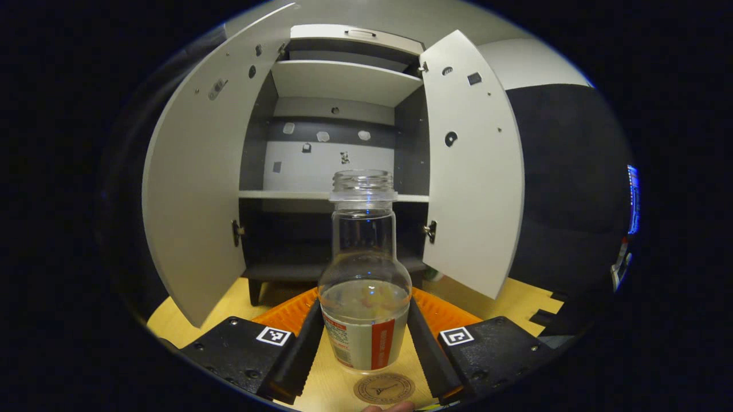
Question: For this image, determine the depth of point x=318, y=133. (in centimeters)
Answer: 58

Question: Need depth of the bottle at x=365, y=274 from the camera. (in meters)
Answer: 0.10

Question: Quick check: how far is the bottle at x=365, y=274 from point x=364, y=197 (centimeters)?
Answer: 5

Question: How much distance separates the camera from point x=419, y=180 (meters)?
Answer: 0.51

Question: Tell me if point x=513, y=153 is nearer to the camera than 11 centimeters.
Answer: no

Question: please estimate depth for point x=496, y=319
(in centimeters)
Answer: 6

